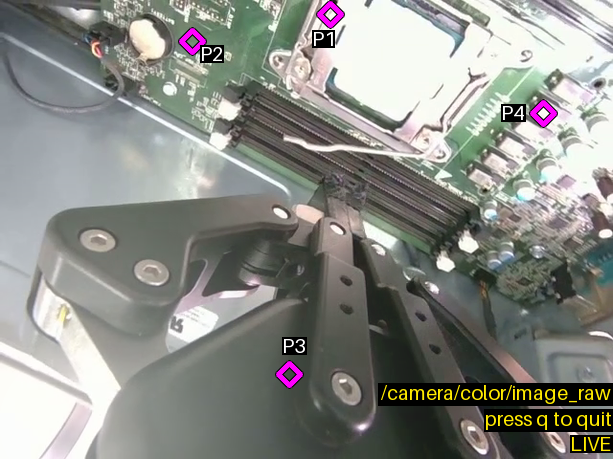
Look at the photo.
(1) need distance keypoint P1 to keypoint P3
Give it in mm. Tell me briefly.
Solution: It's about 150 mm.
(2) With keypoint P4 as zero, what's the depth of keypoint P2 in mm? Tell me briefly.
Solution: Estimated 31 mm.
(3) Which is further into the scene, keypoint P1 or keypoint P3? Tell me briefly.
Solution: It would be keypoint P1.
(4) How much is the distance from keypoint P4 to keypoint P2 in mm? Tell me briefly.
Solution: My estimate is 169 mm.
